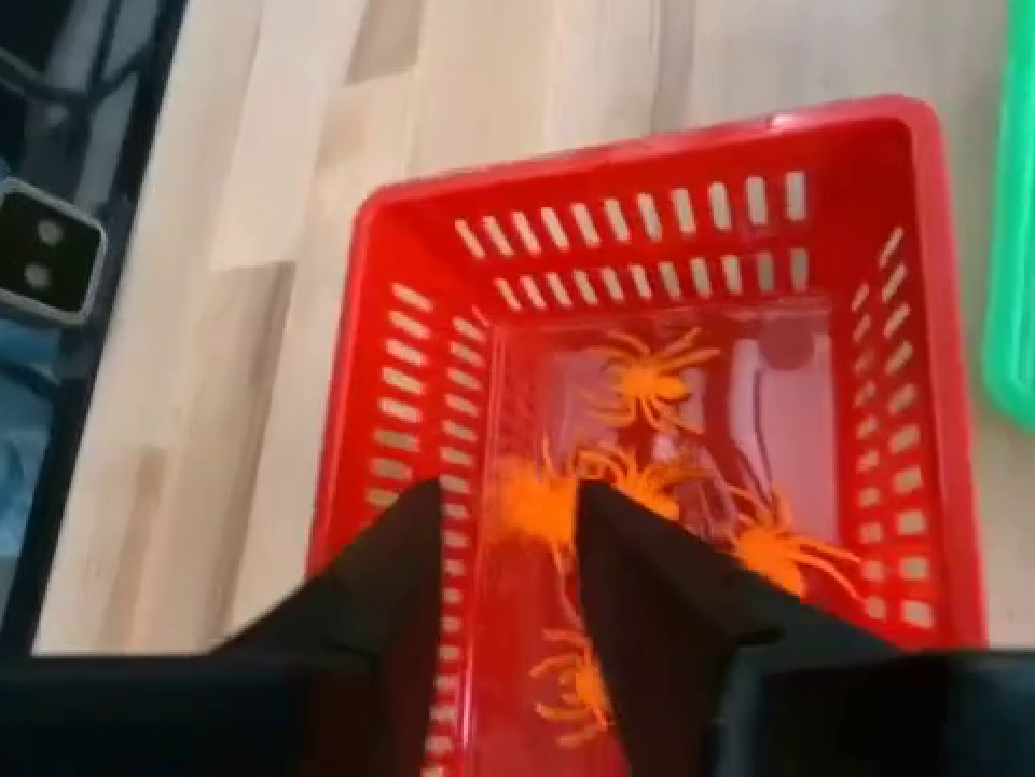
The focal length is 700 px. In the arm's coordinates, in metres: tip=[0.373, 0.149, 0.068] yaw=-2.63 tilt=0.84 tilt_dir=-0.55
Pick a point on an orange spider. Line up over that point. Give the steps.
Orange spider: pixel (544, 501)
Going straight down, the gripper lands at: (634, 551)
Gap right in the picture ~ -0.022 m
Gap up in the picture ~ 0.014 m
Picture right, in the arm's axes = (cos(yaw), sin(yaw)) = (cos(-2.63), sin(-2.63)) = (-0.872, -0.490)
Picture up, in the arm's axes = (-sin(yaw), cos(yaw)) = (0.490, -0.872)
Move = gap right * picture right + gap up * picture up = -0.022 * (-0.872, -0.490) + 0.014 * (0.490, -0.872) = (0.026, -0.001) m
Goal = tip + move = (0.373, 0.149) + (0.026, -0.001) = (0.399, 0.148) m
Length of the move = sqrt(0.026**2 + (-0.001)**2) = 0.026 m
Already lined up (within 0.02 m)? 0.026 >= 0.02, so no
